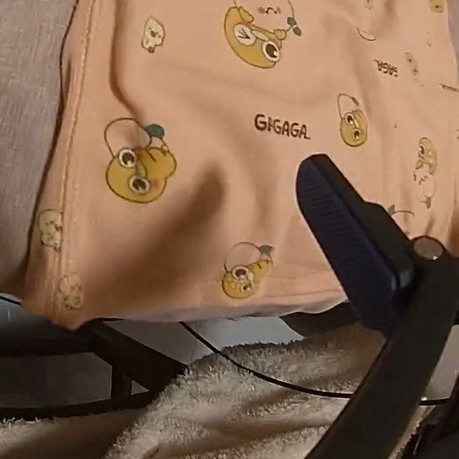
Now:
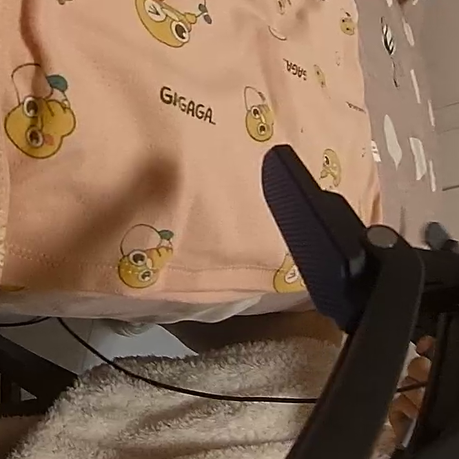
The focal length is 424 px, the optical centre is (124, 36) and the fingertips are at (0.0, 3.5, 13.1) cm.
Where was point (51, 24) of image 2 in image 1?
[142, 75]
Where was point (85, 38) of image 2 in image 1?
[177, 82]
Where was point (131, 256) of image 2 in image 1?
[234, 271]
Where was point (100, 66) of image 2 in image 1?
[194, 106]
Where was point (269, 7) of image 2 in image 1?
[356, 6]
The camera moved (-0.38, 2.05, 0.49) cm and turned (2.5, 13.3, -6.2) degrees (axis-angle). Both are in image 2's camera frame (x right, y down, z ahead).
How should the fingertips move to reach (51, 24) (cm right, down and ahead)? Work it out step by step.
Same point in image 1: (142, 75)
Lens distortion: small
With the camera's turn undone = (142, 75) rotated by (-2.5, -13.3, 6.2) degrees = (37, 91)
Disparity in y = 91 − 24 = 67 px
Pixels from centre = 91 − 36 = 55 px
Depth = (focal length × move down − pixels from centre × move ahead) / disparity = (424 × 2.05 − 55 × 0.49) / 67 = (869.2 − 26.95) / 67 = 842.25 / 67 = 12.6 cm
Right of the camera = (x − centre x) × depth / focal length = (51 − 124) × 12.6 / 424 = -2.2 cm
Down from the camera = (y − centre y) × depth / focal length = (24 − 36) × 12.6 / 424 = -0.4 cm
Offset = (right, down, depth) − fingertips = (-2.2, -0.4, 12.6) − (0.0, 3.5, 13.1) = (-2.2, -3.9, -0.5) cm
Between the fingers? no
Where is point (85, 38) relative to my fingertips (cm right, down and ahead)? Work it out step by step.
Same point in image 1: (177, 82)
Lens distortion: small
With the camera's turn undone = (177, 82) rotated by (-2.5, -13.3, 6.2) degrees = (72, 101)
Disparity in y = 101 − 38 = 63 px
Pixels from centre = 101 − 36 = 65 px
Depth = (focal length × move down − pixels from centre × move ahead) / disparity = (424 × 2.05 − 65 × 0.49) / 63 = (869.2 − 31.85) / 63 = 837.35 / 63 = 13.3 cm
Right of the camera = (x − centre x) × depth / focal length = (85 − 124) × 13.3 / 424 = -1.2 cm
Down from the camera = (y − centre y) × depth / focal length = (38 − 36) × 13.3 / 424 = 0.1 cm
Offset = (right, down, depth) − fingertips = (-1.2, 0.1, 13.3) − (0.0, 3.5, 13.1) = (-1.2, -3.4, 0.2) cm
Between the fingers? no
